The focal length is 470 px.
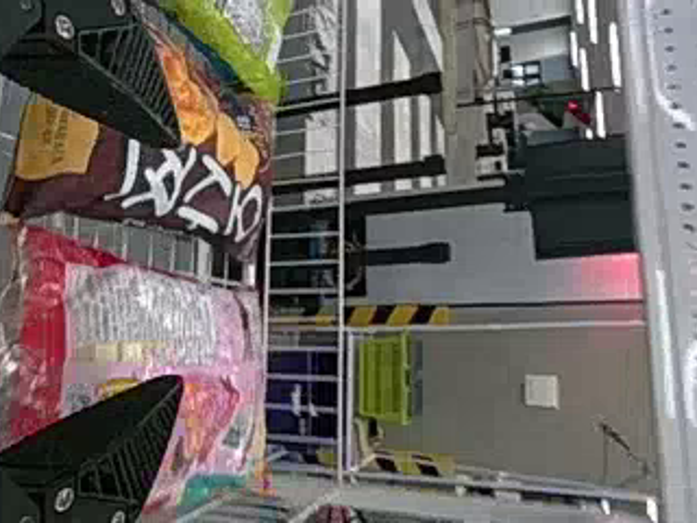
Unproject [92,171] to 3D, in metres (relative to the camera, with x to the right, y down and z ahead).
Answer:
(-0.135, -0.048, 0.253)

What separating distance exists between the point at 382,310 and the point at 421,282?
0.22 m

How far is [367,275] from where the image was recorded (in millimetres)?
2241

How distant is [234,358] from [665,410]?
0.31 meters

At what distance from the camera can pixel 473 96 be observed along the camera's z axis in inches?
290.11

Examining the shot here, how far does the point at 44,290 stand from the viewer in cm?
24.4

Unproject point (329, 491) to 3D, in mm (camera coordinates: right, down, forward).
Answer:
(-15, 191, 393)

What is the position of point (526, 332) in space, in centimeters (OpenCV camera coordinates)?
(72.9, 29.1, 191.1)

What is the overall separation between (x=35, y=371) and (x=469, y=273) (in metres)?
1.97

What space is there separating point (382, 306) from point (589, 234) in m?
1.05

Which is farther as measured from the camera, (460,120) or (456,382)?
(460,120)

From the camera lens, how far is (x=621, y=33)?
363mm

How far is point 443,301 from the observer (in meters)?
2.09

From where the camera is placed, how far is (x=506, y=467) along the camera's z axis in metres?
1.87

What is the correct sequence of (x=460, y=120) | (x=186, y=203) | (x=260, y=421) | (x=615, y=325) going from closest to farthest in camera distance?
(x=186, y=203)
(x=260, y=421)
(x=615, y=325)
(x=460, y=120)

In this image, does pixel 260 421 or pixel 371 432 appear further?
pixel 371 432

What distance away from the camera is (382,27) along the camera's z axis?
390.4 cm

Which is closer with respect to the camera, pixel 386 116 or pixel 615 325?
pixel 615 325

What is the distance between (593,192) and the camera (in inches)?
48.39

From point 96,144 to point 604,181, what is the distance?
1.26 m

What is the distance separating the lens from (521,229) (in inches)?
79.75

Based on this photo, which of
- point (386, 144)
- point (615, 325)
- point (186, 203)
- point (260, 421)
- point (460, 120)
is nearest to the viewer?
point (186, 203)

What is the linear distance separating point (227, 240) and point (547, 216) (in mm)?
1100
